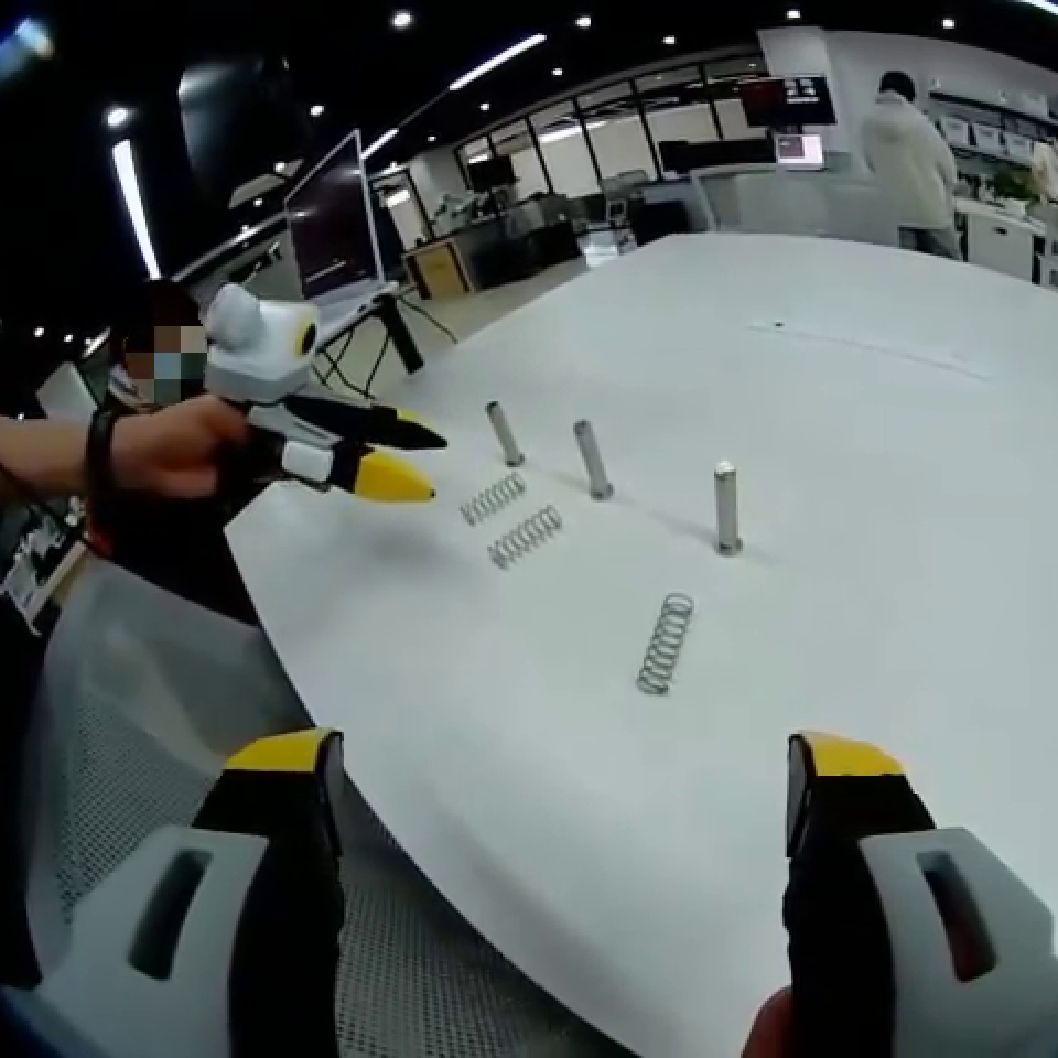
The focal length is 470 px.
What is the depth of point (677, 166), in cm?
376.2
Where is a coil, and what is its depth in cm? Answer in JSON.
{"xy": [505, 490], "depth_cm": 37.0}
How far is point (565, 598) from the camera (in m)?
0.274
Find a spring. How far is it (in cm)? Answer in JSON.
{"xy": [662, 651], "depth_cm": 23.0}
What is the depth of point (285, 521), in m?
0.467
